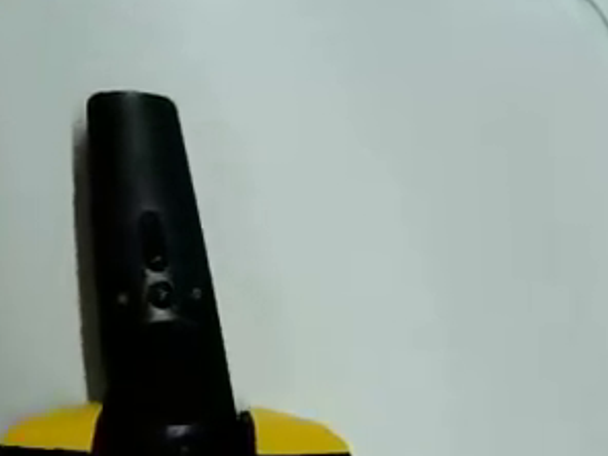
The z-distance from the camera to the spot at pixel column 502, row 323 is 175mm.
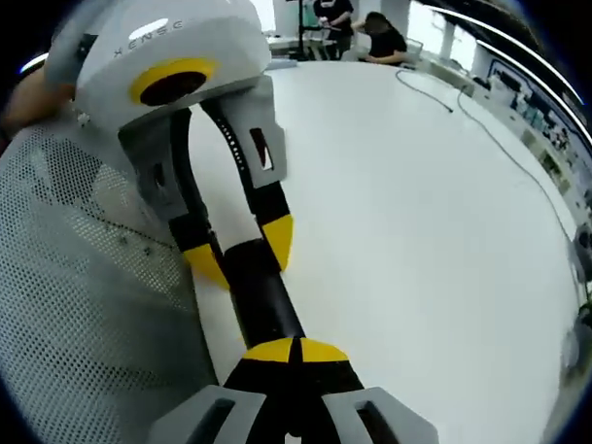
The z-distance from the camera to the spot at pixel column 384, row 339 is 122mm.
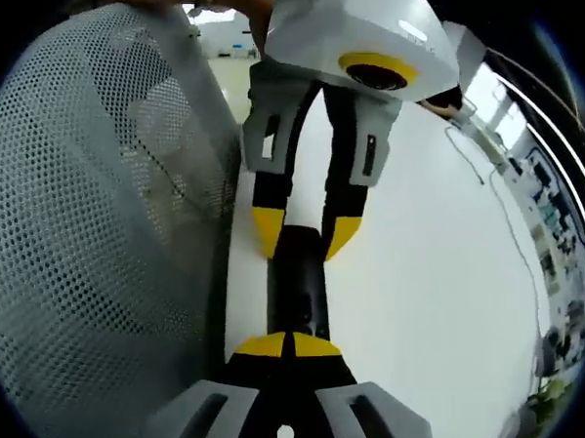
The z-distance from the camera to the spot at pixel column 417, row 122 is 480mm.
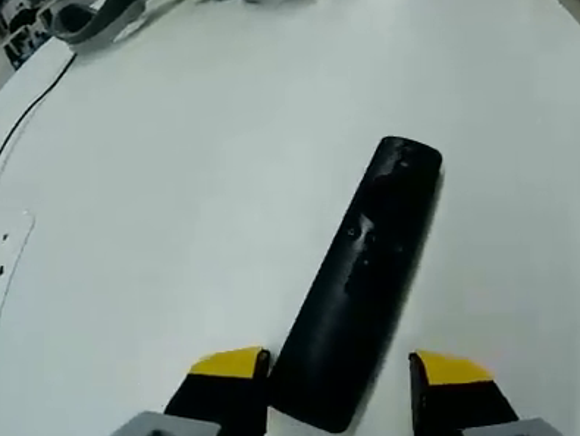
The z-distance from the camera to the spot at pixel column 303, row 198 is 166mm.
